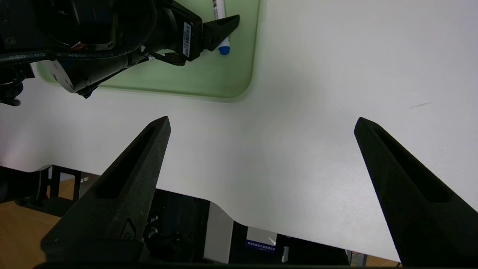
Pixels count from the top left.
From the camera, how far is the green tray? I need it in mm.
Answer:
339
